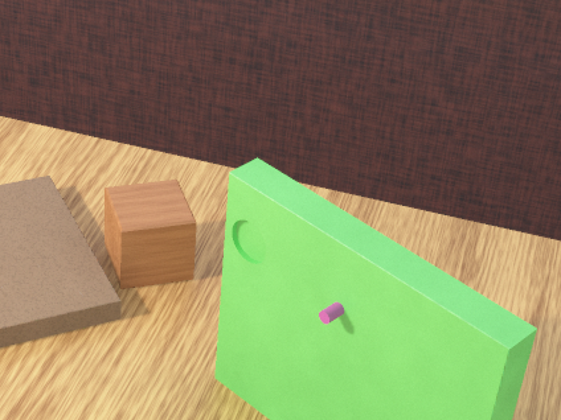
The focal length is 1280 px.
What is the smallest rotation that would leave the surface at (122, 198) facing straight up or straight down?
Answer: 0 degrees
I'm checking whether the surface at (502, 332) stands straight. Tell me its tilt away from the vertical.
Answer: 90 degrees
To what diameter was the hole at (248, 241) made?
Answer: 0.026 meters
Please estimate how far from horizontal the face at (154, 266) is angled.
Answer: 90 degrees
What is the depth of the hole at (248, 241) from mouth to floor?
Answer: 0.003 meters
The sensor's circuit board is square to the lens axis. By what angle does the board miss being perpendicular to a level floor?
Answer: 36 degrees
